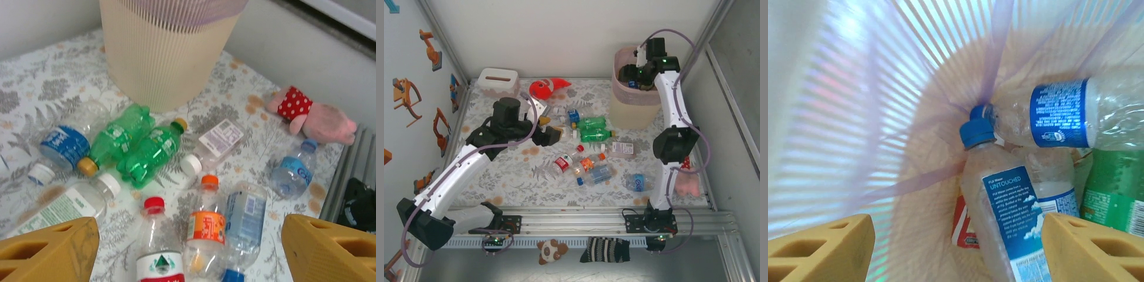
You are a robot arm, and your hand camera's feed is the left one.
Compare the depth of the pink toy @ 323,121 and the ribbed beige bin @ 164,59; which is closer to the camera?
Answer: ribbed beige bin
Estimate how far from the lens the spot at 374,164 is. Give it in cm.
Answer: 59.3
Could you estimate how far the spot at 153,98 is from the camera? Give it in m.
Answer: 0.469
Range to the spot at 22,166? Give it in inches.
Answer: 14.6
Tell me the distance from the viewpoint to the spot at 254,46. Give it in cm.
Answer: 79.6
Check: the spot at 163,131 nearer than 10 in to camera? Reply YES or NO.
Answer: NO.
